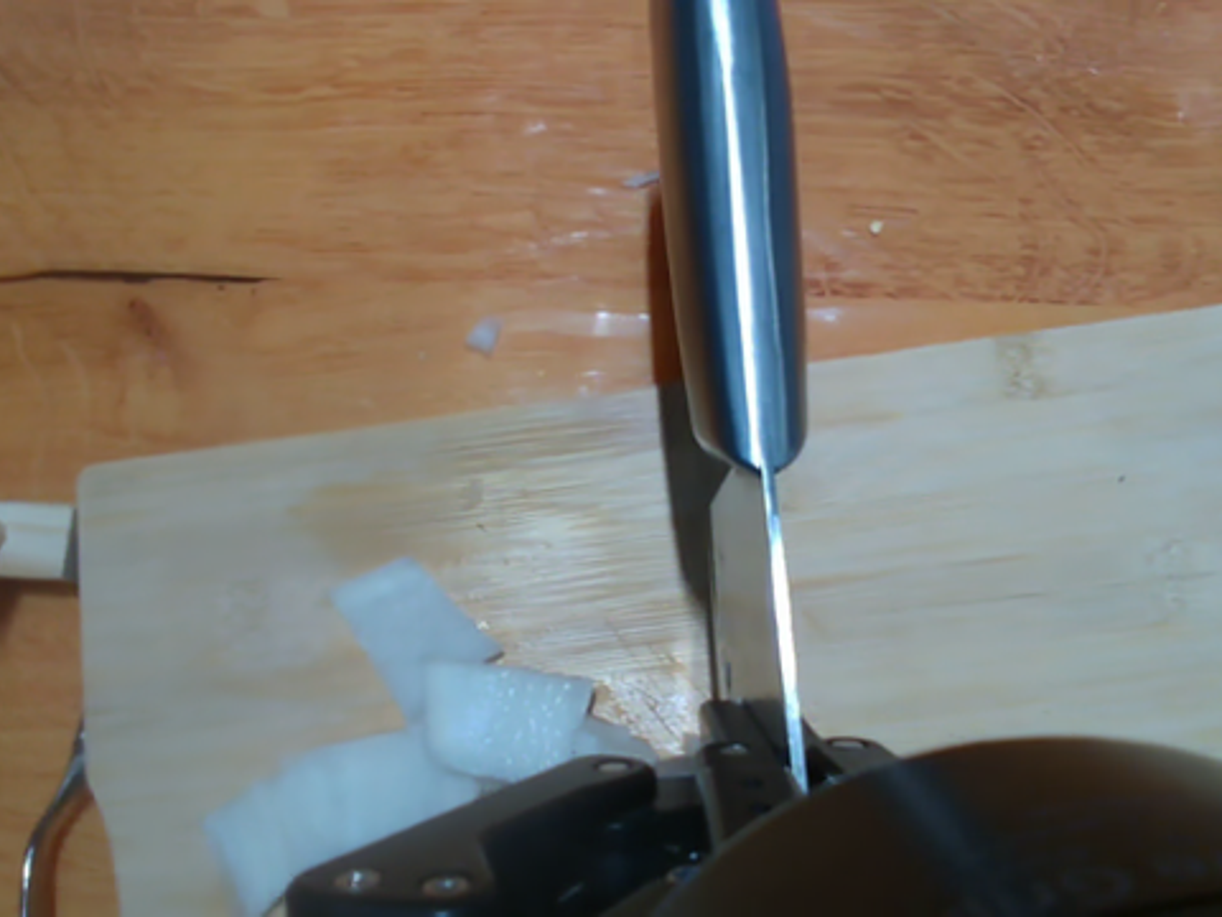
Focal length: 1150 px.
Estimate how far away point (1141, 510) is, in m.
0.27
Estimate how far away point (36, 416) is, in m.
0.32
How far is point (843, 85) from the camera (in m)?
0.32
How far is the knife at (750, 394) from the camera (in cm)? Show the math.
True size ≈ 1.7 cm
Edges: (690, 398), (802, 391)
Size in pixels = √((802 - 690)² + (398 - 391)²) = 112 px
Depth = focal length · true size / size in pixels = 1150 · 1.7 / 112 = 17.5 cm
